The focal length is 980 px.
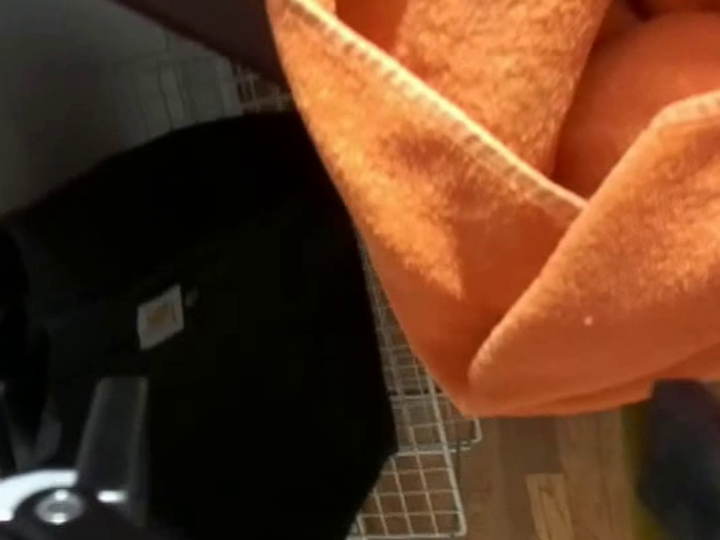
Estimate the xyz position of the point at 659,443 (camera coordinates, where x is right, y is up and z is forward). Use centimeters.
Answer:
(4.7, -2.8, 16.6)

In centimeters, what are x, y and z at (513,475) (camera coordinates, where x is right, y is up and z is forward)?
(20.9, -28.8, 141.5)

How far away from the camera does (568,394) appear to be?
43.7cm

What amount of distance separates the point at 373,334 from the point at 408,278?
0.510 m

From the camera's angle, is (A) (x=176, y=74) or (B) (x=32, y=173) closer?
(B) (x=32, y=173)

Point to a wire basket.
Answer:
[416,488]

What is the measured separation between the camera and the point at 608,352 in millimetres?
403

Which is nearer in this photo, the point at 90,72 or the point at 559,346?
the point at 559,346

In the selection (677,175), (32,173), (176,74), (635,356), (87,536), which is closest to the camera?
(87,536)

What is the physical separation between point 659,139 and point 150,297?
0.408m

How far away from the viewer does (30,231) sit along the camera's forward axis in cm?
58.8

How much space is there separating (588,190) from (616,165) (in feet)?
0.049

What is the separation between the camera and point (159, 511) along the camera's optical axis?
722mm

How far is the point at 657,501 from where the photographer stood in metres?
0.166

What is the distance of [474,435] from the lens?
138.5 centimetres

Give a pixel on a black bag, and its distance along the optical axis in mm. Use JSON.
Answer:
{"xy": [209, 384], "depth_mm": 759}

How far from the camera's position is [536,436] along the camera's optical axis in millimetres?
1385

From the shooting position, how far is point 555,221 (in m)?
0.389
